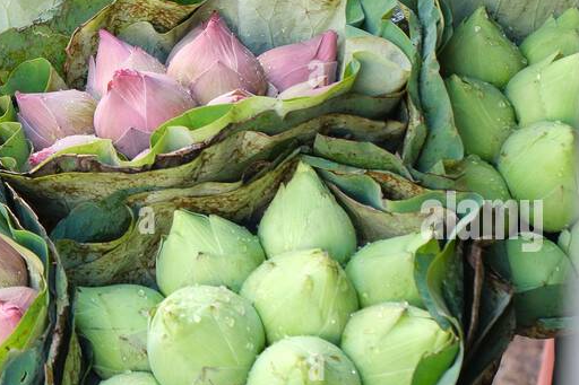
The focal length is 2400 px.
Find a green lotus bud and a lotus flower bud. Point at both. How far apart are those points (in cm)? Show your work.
Green lotus bud: pixel (396, 350), depth ≈ 130.8 cm
Lotus flower bud: pixel (545, 171), depth ≈ 142.5 cm
Offset in the image plane ≈ 13.4 cm
Depth offset = 142.5 - 130.8 = 11.7 cm
Distance = sqrt(offset in the image plane^2 + depth offset^2) = sqrt(13.4^2 + 11.7^2) = 17.8 cm
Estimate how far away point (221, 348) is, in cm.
131.8
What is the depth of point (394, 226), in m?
1.380
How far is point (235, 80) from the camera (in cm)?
144.5
